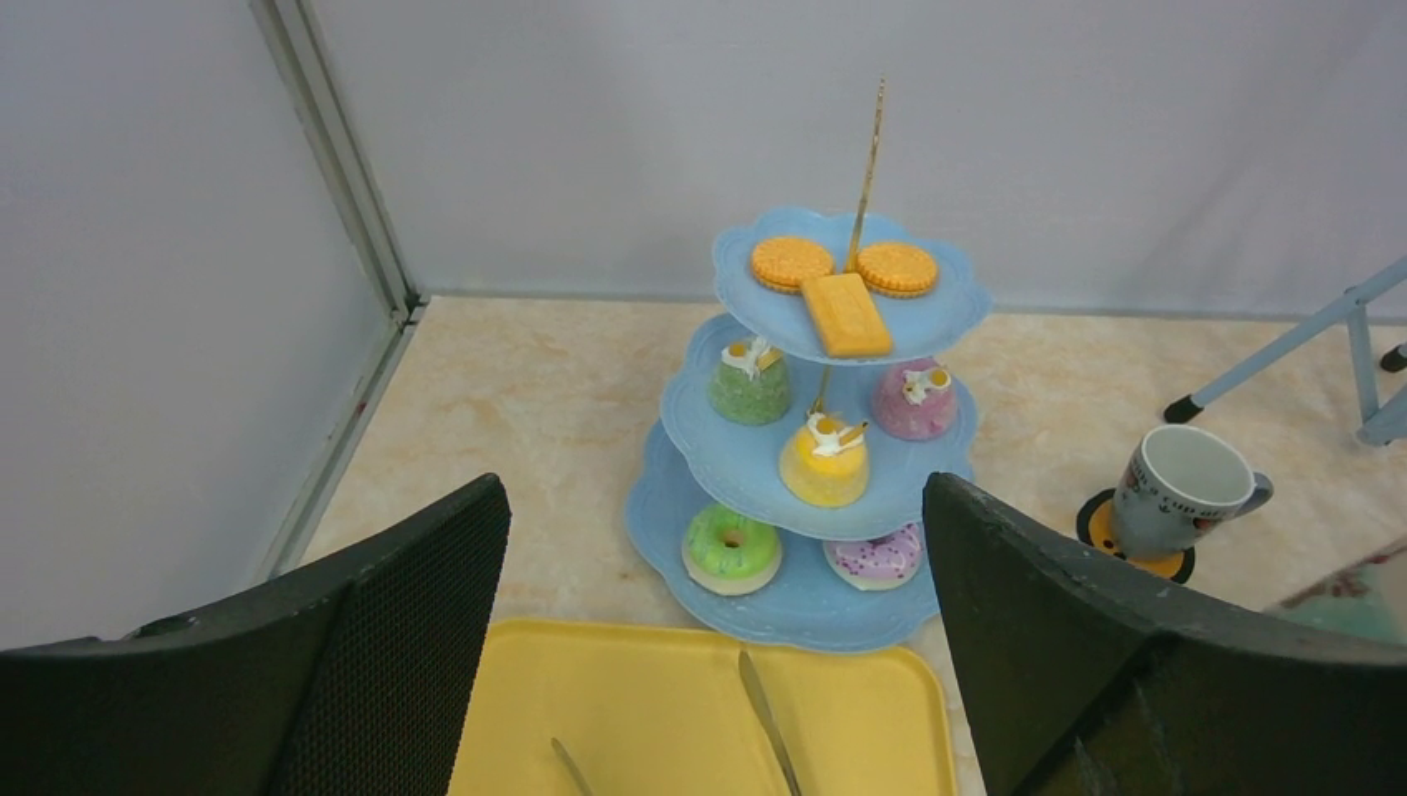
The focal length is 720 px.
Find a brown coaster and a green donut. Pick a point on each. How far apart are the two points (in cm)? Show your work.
Brown coaster: pixel (1097, 523), depth ≈ 53.7 cm
Green donut: pixel (730, 543), depth ≈ 49.5 cm
Difference across the image ≈ 27.8 cm
Depth difference = 53.7 - 49.5 = 4.2 cm
Distance = √(difference across the image² + depth difference²) = √(27.8² + 4.2²) = 28.1 cm
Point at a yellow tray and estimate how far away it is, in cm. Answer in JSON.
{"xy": [623, 689], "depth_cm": 45.1}
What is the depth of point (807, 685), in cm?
45.4
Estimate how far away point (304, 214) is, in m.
0.614
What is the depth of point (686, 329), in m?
0.698
